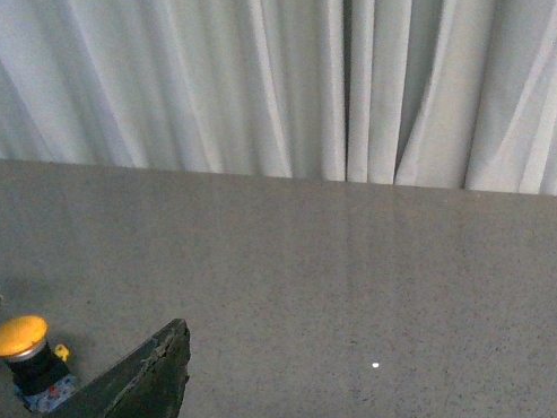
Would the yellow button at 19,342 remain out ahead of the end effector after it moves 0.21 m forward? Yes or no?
no

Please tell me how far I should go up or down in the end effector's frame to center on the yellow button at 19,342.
down: 0.161 m

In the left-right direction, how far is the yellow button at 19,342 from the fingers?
left: 0.240 m

